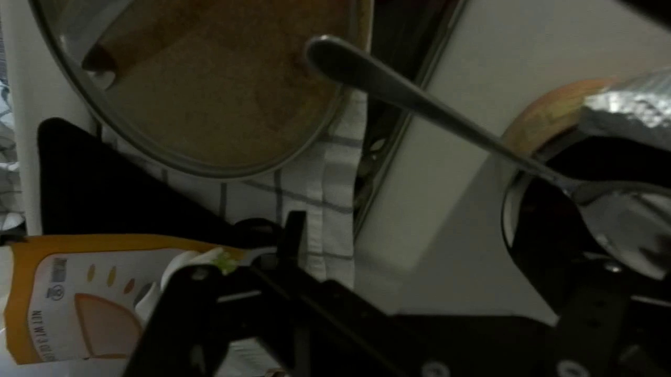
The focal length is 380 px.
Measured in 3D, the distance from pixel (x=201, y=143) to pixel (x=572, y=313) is 18 centimeters.
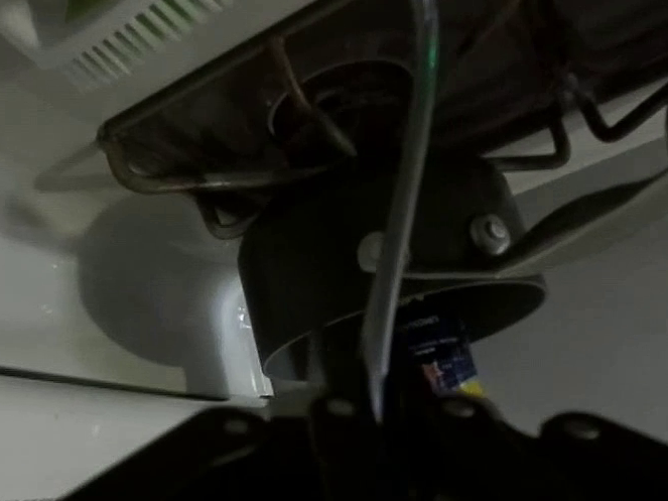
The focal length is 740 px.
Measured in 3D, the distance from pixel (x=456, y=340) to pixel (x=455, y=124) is 13 centimeters.
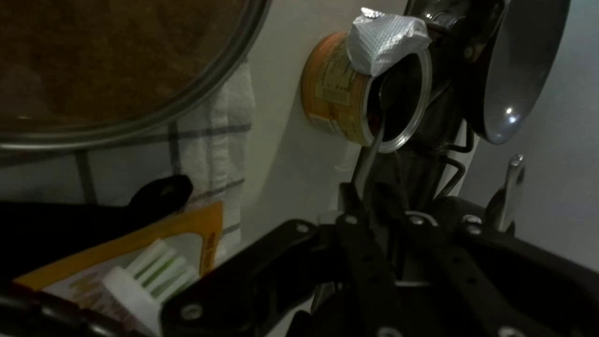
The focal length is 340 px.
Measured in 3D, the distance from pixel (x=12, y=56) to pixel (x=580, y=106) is 60 centimeters.
